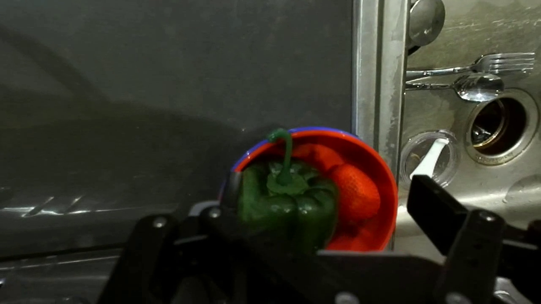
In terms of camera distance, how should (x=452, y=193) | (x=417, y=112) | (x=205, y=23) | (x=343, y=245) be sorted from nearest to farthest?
(x=205, y=23), (x=343, y=245), (x=417, y=112), (x=452, y=193)

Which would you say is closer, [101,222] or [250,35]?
[250,35]

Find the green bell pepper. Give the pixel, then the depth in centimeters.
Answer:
[292, 202], 19.2 centimeters

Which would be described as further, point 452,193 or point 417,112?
point 452,193

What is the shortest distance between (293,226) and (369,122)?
12.5 cm

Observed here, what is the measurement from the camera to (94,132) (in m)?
0.246

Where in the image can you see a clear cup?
(429, 158)

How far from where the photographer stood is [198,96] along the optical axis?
0.247m

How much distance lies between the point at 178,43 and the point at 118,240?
0.597ft

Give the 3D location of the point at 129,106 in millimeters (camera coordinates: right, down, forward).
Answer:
(-111, -36, 243)

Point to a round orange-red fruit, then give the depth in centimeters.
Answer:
[355, 192], 23.3 centimeters

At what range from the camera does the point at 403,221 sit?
0.421 meters

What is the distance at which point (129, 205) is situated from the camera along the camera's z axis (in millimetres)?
270

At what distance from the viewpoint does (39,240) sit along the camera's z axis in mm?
270

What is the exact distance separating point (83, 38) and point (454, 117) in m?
0.434

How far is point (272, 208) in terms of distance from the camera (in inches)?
7.45

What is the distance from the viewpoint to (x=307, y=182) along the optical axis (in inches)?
8.47

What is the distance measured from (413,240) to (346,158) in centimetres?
24.6

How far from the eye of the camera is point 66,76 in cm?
23.0

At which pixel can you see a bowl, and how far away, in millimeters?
(386, 181), 230 millimeters

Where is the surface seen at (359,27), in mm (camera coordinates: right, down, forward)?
(69, -98, 242)
